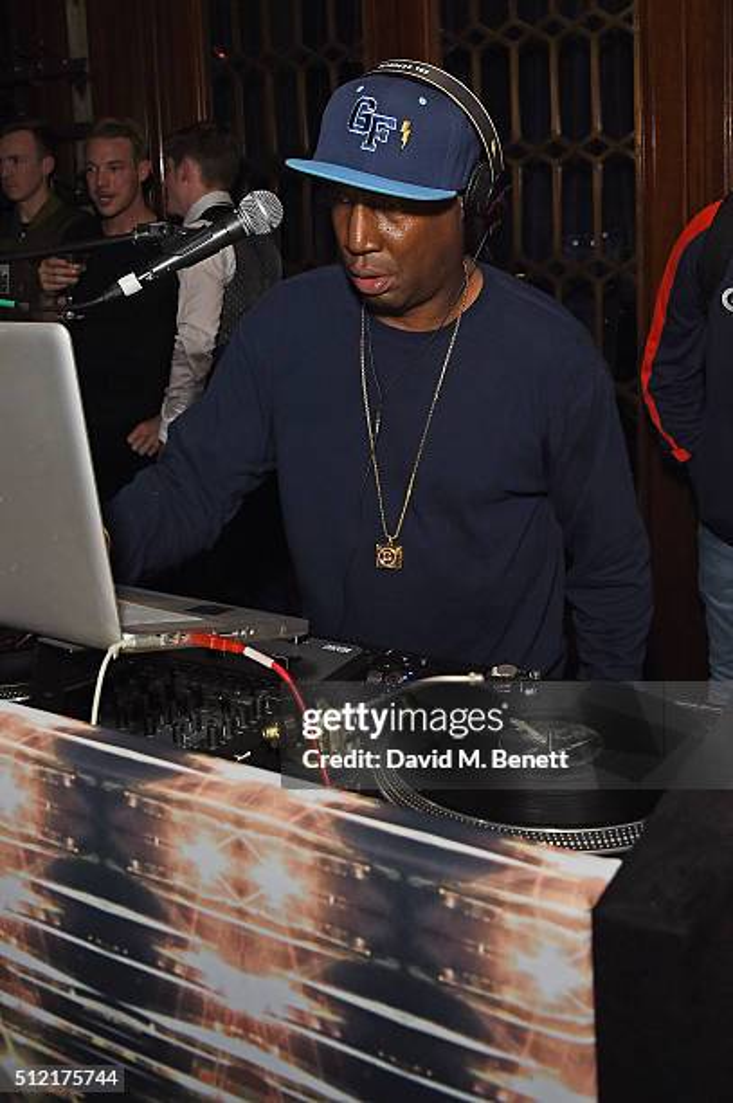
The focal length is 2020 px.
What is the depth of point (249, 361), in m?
2.57
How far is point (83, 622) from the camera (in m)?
1.88
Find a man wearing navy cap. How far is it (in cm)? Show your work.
Position in the image: (418, 417)
Endpoints: (332, 98), (483, 665)
Size in the image = sqrt((483 - 332)^2 + (665 - 98)^2) = 587 px
True size ≈ 71.8 cm
Depth = focal length * true size / size in the image = 2020 * 71.8 / 587 = 247.1 cm
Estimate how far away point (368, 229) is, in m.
2.33
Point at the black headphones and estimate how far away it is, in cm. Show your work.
Position in the image: (474, 116)
Endpoints: (420, 62), (490, 211)
Size in the image = sqrt((490 - 420)^2 + (211 - 62)^2) = 165 px
True size ≈ 19.1 cm
Depth = focal length * true size / size in the image = 2020 * 19.1 / 165 = 233.8 cm
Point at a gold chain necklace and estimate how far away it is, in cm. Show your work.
Position in the image: (391, 537)
Endpoints: (380, 566), (463, 264)
Size in the image = sqrt((463 - 380)^2 + (566 - 264)^2) = 313 px
True size ≈ 38.4 cm
Depth = focal length * true size / size in the image = 2020 * 38.4 / 313 = 247.8 cm
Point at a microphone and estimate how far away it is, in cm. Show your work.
Position in the image: (200, 246)
Endpoints: (71, 314), (280, 202)
Size in the image = sqrt((280 - 71)^2 + (314 - 202)^2) = 237 px
True size ≈ 24.0 cm
Depth = focal length * true size / size in the image = 2020 * 24.0 / 237 = 204.6 cm
